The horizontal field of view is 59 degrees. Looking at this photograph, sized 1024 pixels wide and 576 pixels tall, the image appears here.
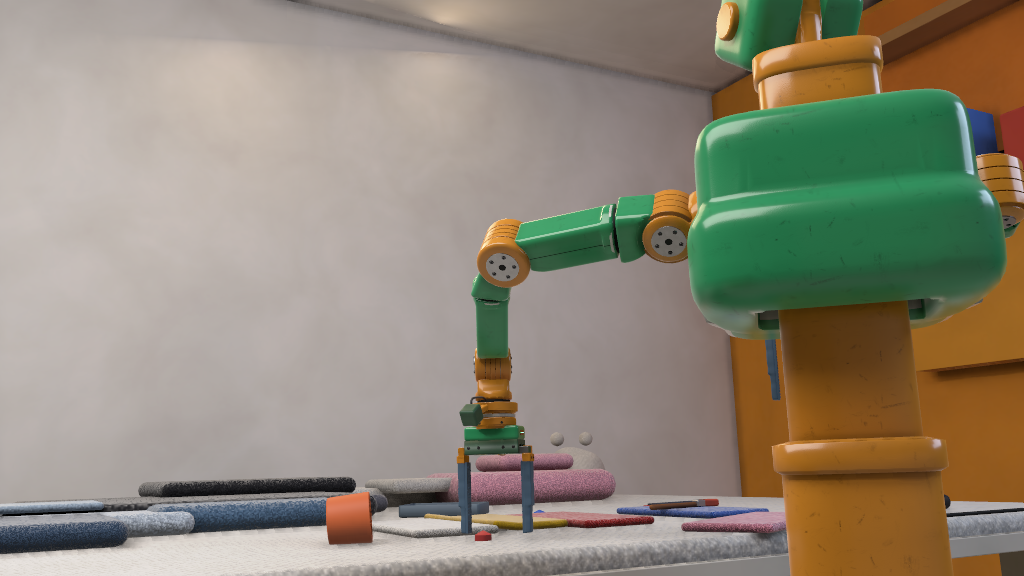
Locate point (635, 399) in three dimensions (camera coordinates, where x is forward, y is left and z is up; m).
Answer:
(3.701, -0.506, -0.457)

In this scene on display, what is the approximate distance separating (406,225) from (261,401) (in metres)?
0.84

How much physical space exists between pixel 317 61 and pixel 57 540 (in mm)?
2340

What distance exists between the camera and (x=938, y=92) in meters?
0.85

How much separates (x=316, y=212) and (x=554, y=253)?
7.182 ft

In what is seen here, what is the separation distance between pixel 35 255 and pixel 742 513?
2.24 meters

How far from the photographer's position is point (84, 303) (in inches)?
109.99

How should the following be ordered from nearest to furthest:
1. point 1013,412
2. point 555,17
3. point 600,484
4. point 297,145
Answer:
point 600,484
point 1013,412
point 297,145
point 555,17

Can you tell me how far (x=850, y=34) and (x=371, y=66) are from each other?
2543mm

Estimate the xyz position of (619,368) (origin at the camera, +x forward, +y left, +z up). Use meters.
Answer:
(3.692, -0.440, -0.329)

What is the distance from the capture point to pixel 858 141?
0.85 m

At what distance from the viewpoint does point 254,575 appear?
3.100 feet

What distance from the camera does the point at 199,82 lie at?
3093 millimetres

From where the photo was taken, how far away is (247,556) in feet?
3.72

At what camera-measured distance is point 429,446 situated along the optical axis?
324.0cm

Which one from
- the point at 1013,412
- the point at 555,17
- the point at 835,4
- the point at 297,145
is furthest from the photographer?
the point at 555,17

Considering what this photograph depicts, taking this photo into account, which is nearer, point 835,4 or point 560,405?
point 835,4

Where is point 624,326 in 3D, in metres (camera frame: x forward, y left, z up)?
(3.743, -0.467, -0.160)

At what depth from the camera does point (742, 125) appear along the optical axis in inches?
34.89

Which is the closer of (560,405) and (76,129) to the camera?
(76,129)

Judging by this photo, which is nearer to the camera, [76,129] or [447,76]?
[76,129]

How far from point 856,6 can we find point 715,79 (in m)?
3.09

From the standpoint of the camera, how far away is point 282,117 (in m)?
3.21
